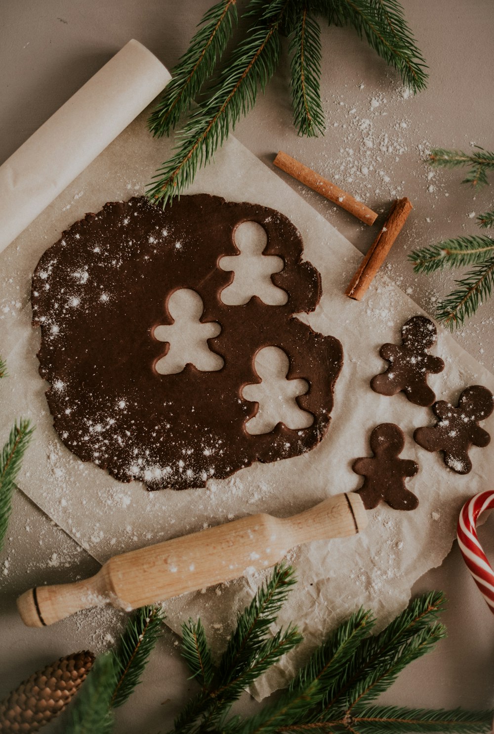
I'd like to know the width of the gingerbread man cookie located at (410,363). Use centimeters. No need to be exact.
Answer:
5
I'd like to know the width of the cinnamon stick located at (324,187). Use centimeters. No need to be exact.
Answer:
1
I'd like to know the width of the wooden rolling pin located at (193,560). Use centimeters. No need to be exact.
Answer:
3
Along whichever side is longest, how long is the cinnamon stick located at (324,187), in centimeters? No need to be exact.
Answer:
9
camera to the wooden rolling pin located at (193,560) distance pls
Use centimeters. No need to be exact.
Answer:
46
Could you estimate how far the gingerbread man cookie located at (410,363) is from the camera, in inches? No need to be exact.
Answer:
20
